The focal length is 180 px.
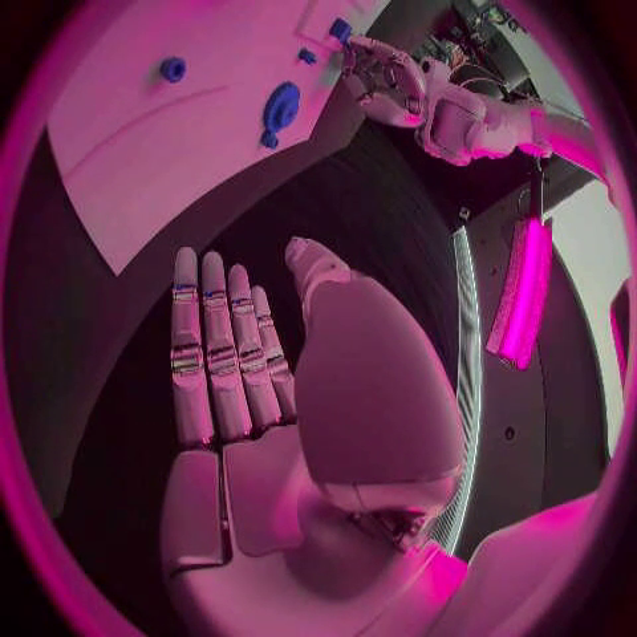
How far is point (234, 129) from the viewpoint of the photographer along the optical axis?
0.14m

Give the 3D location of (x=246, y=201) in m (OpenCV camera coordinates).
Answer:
(-0.130, -0.180, 0.300)

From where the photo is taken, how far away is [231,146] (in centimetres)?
15.8

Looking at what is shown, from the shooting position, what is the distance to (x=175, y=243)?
18.9 cm

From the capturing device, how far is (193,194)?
0.16m

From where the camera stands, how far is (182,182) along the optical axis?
13.0cm

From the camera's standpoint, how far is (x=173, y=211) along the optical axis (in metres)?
0.14

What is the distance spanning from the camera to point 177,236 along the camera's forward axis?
184 mm

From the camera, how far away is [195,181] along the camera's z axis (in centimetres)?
14.6

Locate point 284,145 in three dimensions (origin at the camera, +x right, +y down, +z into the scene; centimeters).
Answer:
(-5.1, -24.2, 25.4)

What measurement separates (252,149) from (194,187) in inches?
3.72

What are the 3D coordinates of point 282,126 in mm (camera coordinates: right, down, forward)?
(-42, -201, 180)

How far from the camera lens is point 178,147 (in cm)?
9.8
